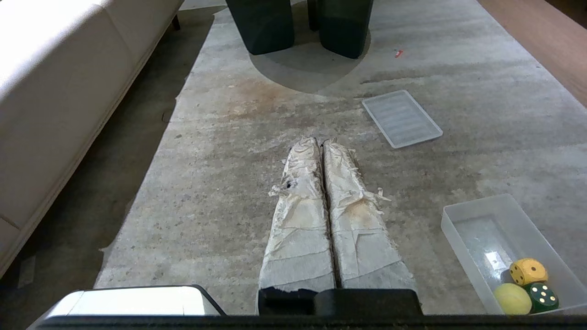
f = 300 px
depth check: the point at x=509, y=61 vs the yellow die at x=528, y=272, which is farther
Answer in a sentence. The point at x=509, y=61 is deeper.
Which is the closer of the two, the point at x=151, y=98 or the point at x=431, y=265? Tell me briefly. Looks like the point at x=431, y=265.
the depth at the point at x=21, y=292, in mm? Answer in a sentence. It's roughly 815 millimetres from the lens.
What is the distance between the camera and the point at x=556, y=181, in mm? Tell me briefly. Somewhere near 836 millimetres.
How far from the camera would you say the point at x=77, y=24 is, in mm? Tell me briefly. Roughly 933 millimetres.
